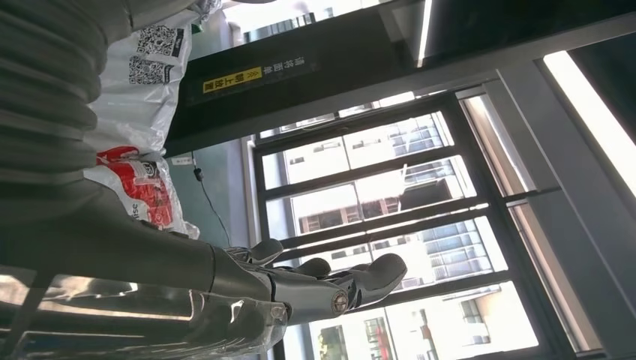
depth of point <358, 38>: 38.3 cm
point <325, 57> z-depth: 38.2 cm
range point <378, 66> to point <429, 43>: 6.1 cm
point <308, 54> to point <358, 38> dist: 6.3 cm
